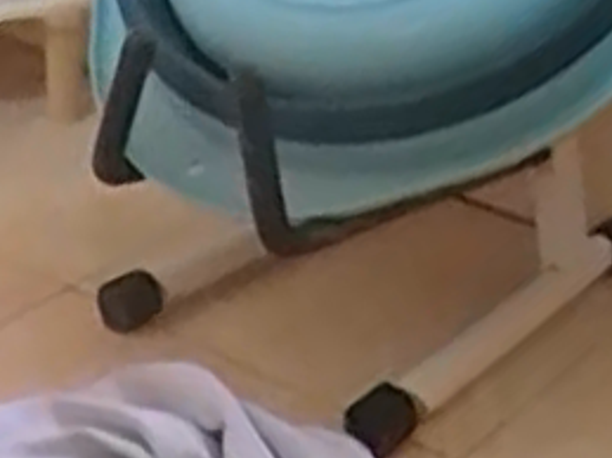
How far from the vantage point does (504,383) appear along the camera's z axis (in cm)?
86.1

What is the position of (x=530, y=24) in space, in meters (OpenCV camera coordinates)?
(0.122, -0.111, 0.781)

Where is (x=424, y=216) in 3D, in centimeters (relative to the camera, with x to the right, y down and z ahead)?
(8.2, -0.9, 100.6)

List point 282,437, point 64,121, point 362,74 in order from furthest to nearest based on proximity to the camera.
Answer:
point 64,121 → point 362,74 → point 282,437

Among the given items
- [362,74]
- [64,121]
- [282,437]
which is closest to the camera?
[282,437]

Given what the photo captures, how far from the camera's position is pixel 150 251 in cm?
103.4

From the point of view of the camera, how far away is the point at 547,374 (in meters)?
0.868

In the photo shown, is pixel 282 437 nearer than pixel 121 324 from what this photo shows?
Yes

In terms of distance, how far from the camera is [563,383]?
2.818 ft

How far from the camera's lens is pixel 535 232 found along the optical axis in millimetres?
947

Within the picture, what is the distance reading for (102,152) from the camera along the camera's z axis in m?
0.787

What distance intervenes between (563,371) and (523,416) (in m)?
0.059

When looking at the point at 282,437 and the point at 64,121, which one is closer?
the point at 282,437

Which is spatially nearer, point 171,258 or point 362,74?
point 362,74

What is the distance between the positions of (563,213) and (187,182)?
0.874 feet

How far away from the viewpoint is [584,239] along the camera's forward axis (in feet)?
3.048

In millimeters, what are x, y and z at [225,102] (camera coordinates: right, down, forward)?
(-42, -67, 760)

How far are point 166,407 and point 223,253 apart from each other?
0.338m

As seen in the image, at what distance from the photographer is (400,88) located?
820mm

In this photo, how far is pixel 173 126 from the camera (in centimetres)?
80.1

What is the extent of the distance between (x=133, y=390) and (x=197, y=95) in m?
0.166

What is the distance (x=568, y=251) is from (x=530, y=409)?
13.9cm

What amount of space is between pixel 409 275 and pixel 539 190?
0.107 meters
